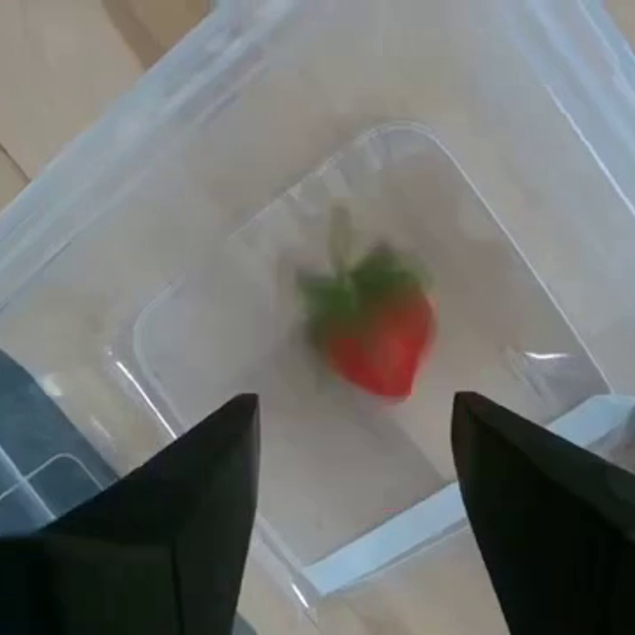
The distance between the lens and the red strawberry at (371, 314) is 0.18 meters.
